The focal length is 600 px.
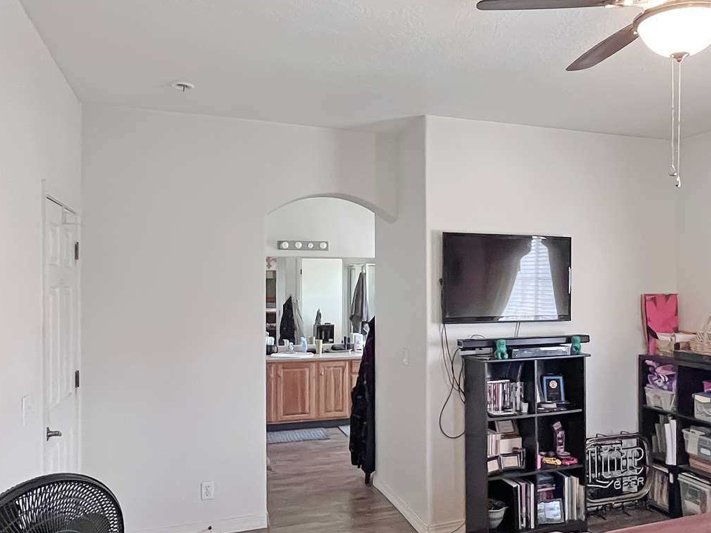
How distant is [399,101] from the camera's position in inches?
142

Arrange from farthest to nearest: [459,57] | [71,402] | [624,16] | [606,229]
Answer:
[606,229] > [71,402] > [459,57] > [624,16]

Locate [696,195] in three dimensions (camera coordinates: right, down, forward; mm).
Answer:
(2510, -516, 4128)

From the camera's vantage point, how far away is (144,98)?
149 inches

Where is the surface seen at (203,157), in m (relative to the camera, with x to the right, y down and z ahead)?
(-0.92, -0.66, 4.07)

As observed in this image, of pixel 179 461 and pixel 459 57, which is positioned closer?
pixel 459 57

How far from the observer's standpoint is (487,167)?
395 cm

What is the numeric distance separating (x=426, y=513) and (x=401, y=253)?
1778 millimetres

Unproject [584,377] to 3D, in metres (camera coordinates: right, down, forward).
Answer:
(1.53, 0.74, 3.73)

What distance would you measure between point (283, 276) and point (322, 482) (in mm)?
3019

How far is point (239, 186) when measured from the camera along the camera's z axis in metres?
4.11

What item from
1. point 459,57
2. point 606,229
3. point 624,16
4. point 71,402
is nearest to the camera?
point 624,16

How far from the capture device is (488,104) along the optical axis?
362 centimetres

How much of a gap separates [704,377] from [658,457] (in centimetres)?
66

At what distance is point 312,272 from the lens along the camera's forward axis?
738 cm

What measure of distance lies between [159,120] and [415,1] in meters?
2.16

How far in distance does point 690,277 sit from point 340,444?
3.73 m

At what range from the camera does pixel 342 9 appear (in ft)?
8.22

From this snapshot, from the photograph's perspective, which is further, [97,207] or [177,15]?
[97,207]

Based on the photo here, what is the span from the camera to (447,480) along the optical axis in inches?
146

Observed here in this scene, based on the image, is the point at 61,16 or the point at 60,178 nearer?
the point at 61,16

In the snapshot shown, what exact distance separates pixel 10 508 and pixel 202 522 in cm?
260

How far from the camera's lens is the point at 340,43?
2.84 meters
